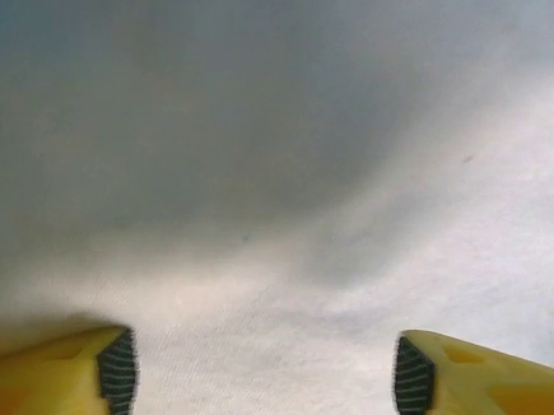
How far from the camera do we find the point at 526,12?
11.0cm

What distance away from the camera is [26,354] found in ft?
0.27

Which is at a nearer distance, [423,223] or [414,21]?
[414,21]

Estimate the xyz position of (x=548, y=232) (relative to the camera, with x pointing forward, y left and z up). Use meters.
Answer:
(0.178, -0.095, -0.008)

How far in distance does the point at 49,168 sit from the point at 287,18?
47 mm

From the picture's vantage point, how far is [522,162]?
145 mm

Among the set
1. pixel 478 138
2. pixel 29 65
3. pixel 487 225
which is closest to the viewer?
pixel 29 65

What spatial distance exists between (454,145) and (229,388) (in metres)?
0.09

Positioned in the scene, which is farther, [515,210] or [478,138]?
[515,210]

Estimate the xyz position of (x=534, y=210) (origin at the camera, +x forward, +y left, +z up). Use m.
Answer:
(0.164, -0.083, -0.001)

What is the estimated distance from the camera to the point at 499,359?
79 millimetres

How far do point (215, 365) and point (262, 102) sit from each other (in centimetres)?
7.2

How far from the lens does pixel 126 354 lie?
10.0 cm

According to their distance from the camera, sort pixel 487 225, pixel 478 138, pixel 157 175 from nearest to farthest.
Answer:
pixel 157 175
pixel 478 138
pixel 487 225

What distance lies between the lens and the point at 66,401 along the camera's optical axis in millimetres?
70

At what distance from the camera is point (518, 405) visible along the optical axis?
7.2 centimetres

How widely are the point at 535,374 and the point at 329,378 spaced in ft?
0.30

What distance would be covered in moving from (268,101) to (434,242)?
0.08 m

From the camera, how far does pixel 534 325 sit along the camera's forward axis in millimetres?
220

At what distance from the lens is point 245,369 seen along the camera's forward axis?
13.5 cm

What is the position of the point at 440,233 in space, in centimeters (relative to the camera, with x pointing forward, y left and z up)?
(14.4, -4.6, -0.7)

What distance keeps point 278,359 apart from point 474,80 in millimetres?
88

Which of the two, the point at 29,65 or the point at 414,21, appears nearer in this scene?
the point at 29,65
